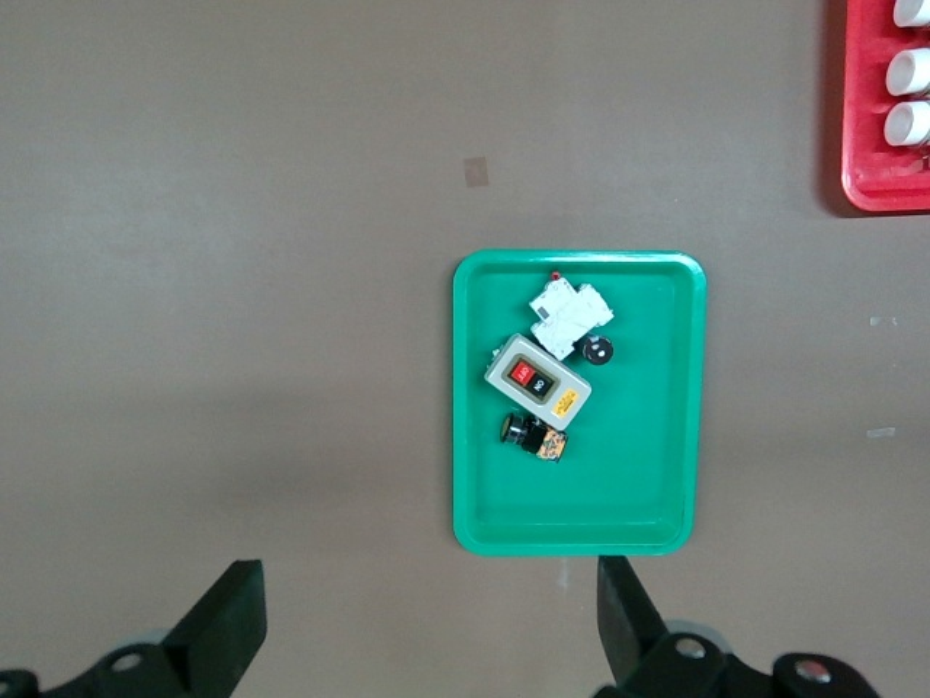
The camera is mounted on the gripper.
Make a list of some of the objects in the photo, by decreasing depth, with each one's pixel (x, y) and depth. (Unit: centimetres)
- green plastic tray: [624, 483]; 62.9 cm
- red plastic tray: [878, 176]; 59.2 cm
- white circuit breaker: [567, 314]; 57.3 cm
- black round knob: [596, 349]; 56.6 cm

